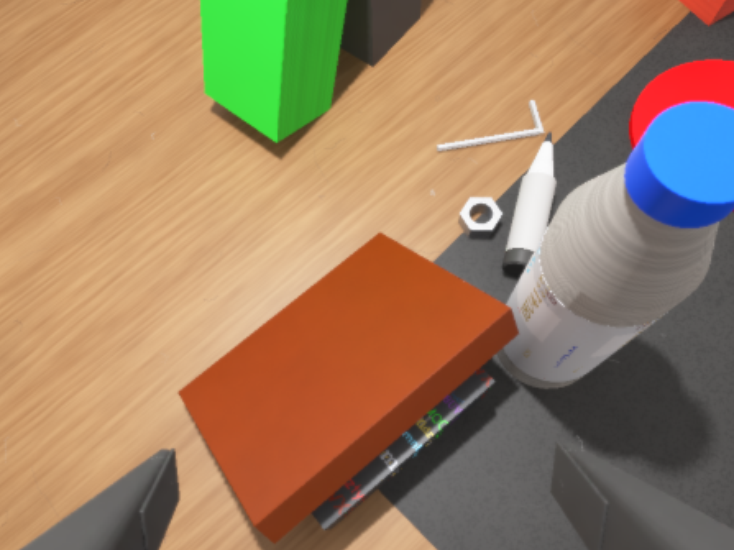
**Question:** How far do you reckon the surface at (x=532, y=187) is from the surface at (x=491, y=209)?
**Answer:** About 1 inch

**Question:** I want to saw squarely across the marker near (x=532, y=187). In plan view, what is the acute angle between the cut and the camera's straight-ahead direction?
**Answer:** About 74 deg

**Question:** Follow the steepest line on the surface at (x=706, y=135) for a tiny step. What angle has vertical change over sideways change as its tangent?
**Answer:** About 0 deg

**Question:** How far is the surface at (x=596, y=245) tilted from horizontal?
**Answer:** About 69 deg

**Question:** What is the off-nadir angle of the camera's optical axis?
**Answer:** About 24 deg

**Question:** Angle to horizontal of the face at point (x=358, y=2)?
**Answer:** About 90 deg

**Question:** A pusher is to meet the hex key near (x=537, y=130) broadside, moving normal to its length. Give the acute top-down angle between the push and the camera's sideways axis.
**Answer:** About 85 deg

